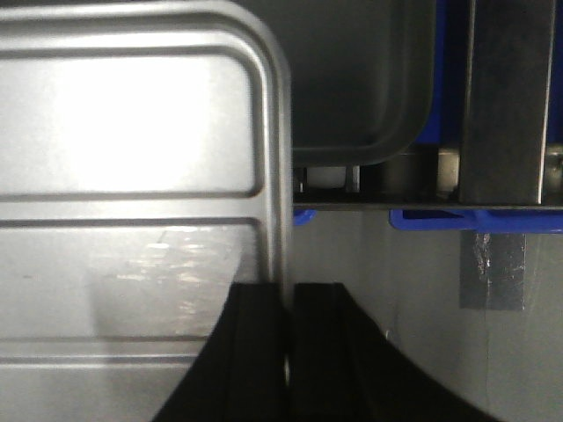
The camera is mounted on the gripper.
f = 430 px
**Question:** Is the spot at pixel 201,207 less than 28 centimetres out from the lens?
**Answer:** yep

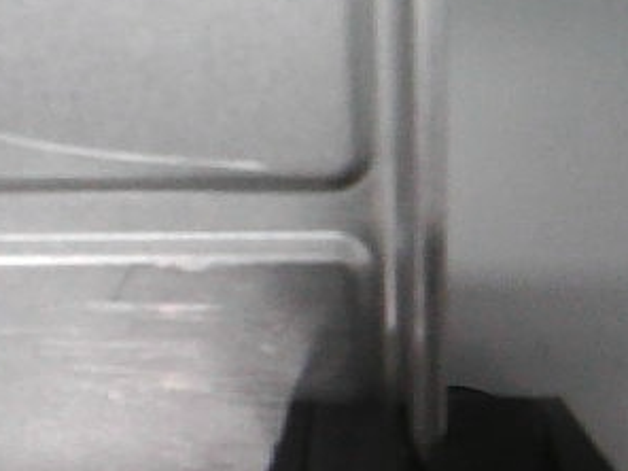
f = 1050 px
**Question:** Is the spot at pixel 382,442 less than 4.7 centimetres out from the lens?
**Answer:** nope

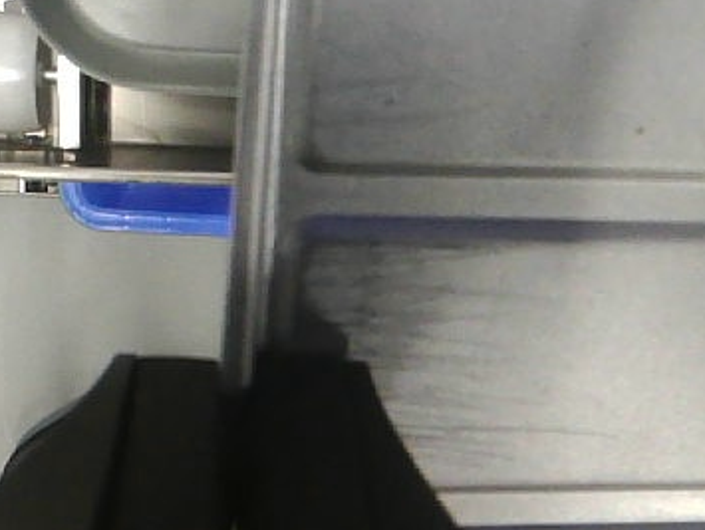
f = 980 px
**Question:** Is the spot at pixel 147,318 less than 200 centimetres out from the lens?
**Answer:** yep

